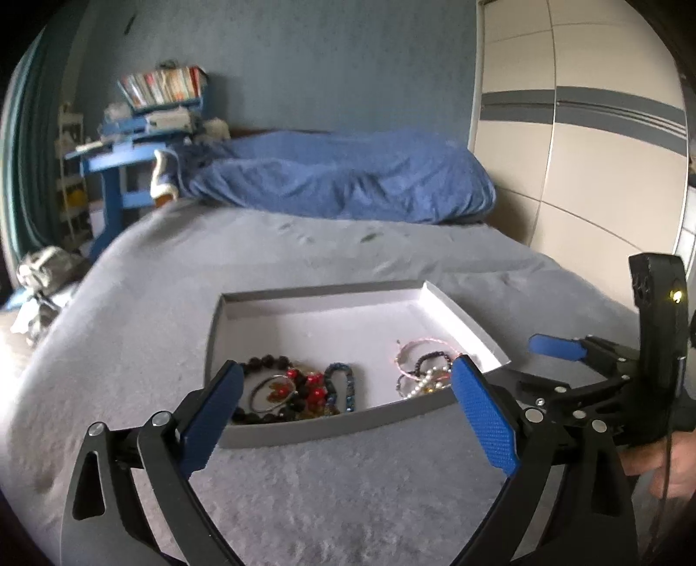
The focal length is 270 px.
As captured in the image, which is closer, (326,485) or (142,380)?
(326,485)

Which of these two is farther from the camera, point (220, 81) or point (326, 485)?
point (220, 81)

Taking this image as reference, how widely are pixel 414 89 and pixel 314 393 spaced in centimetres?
203.3

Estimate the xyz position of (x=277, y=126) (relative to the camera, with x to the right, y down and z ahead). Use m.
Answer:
(-0.451, -1.026, 1.441)

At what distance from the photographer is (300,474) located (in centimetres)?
16.1

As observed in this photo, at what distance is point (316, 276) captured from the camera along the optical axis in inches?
18.20

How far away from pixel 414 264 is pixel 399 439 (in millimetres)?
418

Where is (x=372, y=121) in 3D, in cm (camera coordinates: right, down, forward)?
(16.1, -112.7, 155.9)

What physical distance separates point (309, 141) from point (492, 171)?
133.5 centimetres

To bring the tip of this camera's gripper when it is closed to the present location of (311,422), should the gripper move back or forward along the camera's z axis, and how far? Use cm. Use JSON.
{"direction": "forward", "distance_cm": 4.1}

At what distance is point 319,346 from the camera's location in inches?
11.67

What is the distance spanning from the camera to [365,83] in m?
1.417

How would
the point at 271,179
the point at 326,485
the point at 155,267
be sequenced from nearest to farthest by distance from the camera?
the point at 326,485, the point at 155,267, the point at 271,179

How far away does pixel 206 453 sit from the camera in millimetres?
68

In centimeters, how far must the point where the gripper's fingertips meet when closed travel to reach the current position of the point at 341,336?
18.6

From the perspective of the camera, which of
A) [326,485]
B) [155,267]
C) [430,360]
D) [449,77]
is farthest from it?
[449,77]

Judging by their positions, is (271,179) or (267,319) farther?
(271,179)

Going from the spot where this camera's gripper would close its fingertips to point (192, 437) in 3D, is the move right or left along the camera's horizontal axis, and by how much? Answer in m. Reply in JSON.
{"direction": "left", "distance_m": 0.047}

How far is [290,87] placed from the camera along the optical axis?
4.383ft

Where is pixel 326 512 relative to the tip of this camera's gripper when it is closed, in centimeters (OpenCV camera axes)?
(-1.4, 11.8, 0.4)

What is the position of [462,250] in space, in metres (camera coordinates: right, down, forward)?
(0.314, -0.102, 0.689)

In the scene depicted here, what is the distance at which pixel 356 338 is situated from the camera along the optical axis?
1.031 feet

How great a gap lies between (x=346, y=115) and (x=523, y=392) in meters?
1.831

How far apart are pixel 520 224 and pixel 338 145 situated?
1.204m

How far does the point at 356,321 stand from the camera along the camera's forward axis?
34.3cm

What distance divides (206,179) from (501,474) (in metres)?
1.067

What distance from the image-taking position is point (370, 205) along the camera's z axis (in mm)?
950
